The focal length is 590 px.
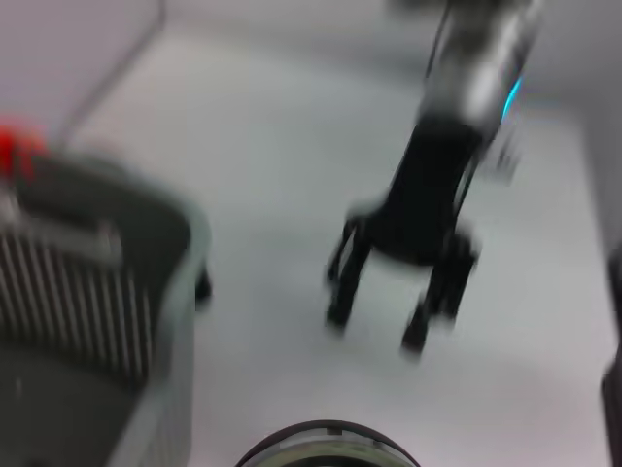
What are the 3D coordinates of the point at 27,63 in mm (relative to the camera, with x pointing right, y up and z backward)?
(-266, 167, -575)

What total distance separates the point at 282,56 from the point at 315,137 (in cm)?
17.1

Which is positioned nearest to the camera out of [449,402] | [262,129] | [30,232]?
[30,232]

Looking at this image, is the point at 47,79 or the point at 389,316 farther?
the point at 47,79

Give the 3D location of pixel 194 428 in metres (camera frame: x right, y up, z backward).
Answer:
(-0.077, -0.135, -0.420)

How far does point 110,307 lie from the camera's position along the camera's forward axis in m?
0.40

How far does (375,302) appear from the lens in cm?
51.5

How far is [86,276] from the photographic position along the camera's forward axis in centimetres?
39.1

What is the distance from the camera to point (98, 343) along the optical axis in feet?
1.42

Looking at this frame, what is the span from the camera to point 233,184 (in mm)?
599

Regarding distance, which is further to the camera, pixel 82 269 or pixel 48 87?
pixel 48 87

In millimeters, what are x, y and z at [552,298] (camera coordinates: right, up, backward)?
(225, -55, -542)

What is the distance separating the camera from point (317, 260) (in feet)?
1.78

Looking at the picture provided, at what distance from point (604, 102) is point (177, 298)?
73.1 cm

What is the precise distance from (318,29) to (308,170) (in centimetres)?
30.2

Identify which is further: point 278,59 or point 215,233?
point 278,59

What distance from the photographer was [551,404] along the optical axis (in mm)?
467

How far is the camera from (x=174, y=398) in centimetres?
33.3

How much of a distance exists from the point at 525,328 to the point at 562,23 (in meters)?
0.44

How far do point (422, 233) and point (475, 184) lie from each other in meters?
0.32

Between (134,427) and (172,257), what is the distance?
119 mm

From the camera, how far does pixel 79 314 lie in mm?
416

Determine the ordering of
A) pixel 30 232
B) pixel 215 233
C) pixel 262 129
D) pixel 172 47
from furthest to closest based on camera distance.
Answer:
pixel 172 47 > pixel 262 129 > pixel 215 233 > pixel 30 232
